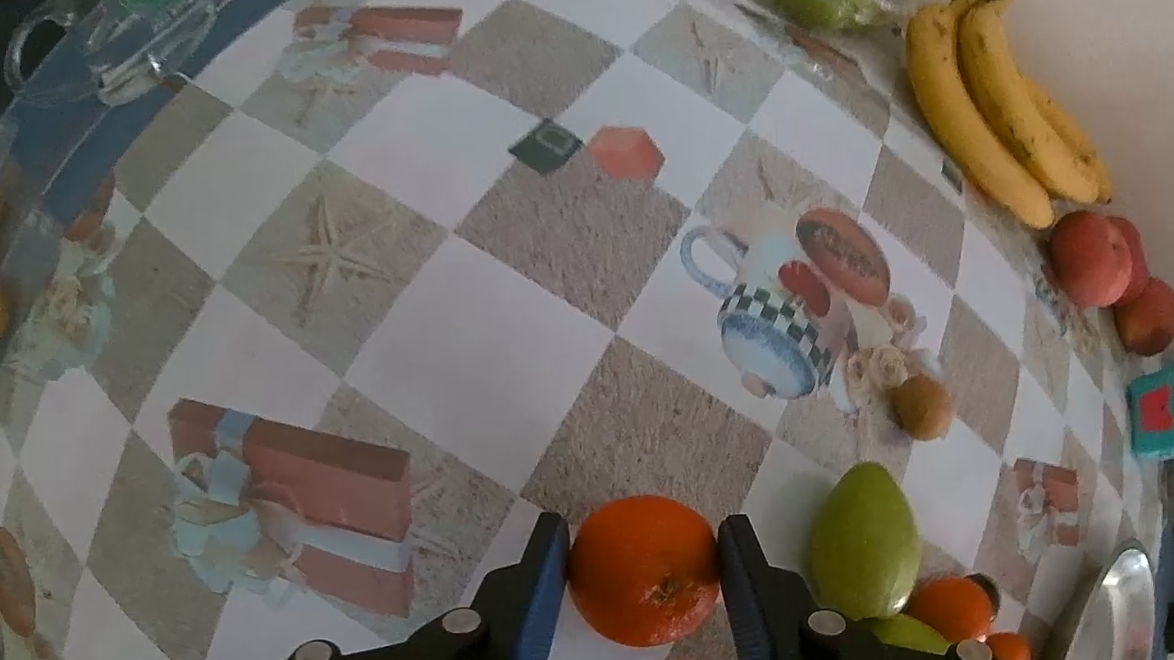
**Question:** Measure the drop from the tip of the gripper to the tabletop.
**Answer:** 0.021 metres.

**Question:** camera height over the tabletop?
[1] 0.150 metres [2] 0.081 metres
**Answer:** [1] 0.150 metres

